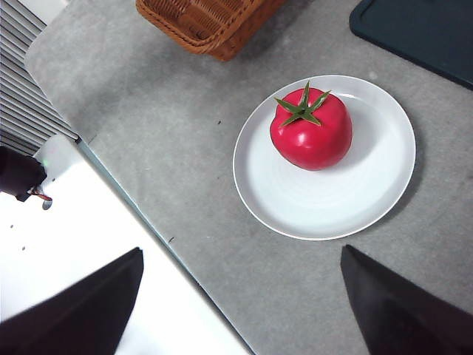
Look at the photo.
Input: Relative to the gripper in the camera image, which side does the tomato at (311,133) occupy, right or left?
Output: right
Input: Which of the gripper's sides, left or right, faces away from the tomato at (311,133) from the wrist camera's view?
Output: left
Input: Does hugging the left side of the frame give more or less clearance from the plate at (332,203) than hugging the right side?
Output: more
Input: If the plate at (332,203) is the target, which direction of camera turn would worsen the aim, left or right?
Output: left
